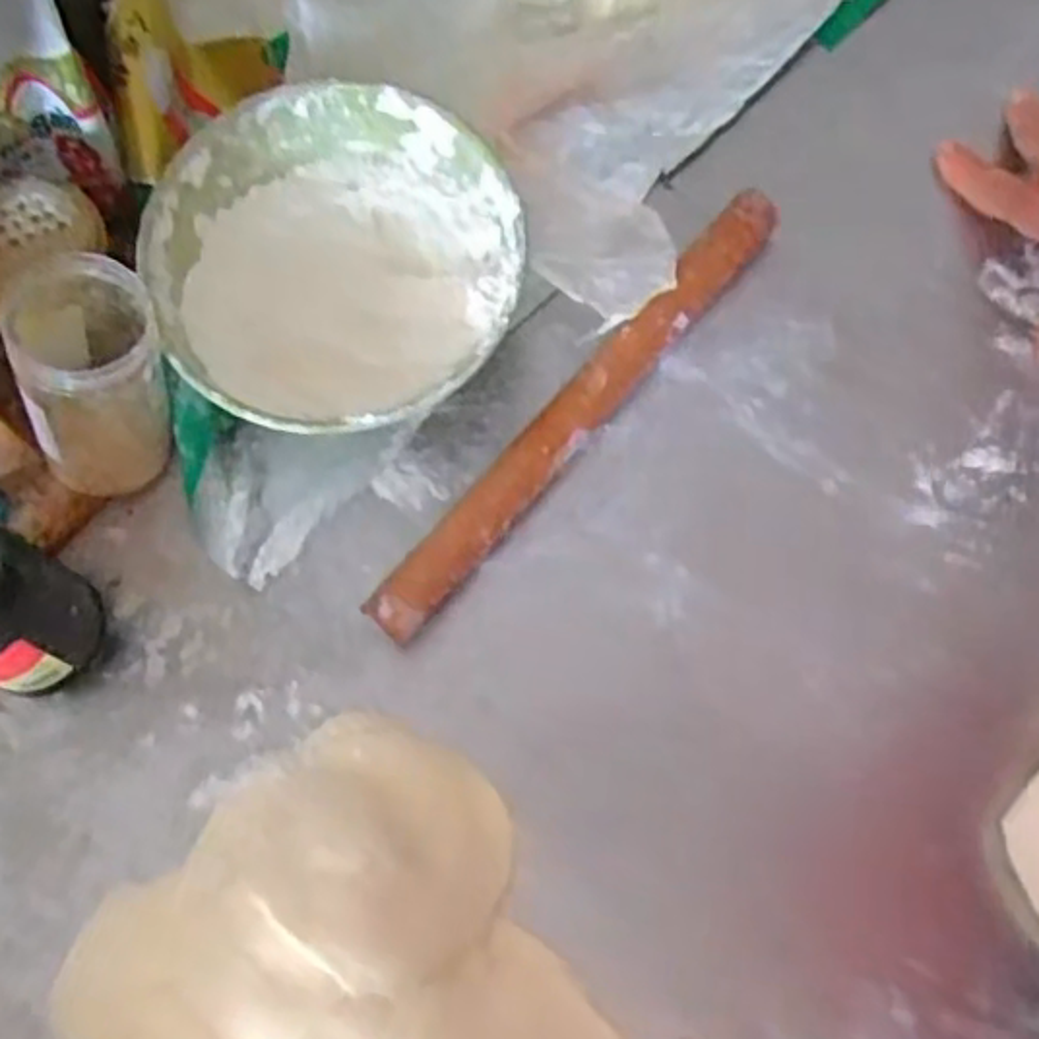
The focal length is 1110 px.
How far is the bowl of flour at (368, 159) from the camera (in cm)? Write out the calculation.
Opposite edges: (137, 256), (527, 256)
Physical size: about 18.5 cm
Size in the image = 527 - 137 = 390 px
Depth = focal length * physical size / size in the image = 1110 * 18.5 / 390 = 52.7 cm
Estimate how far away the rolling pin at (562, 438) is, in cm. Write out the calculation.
Opposite edges: (768, 201), (382, 627)
Physical size: about 27.4 cm
Size in the image = sqrt((768 - 382)^2 + (627 - 201)^2) = 575 px
Depth = focal length * physical size / size in the image = 1110 * 27.4 / 575 = 52.9 cm
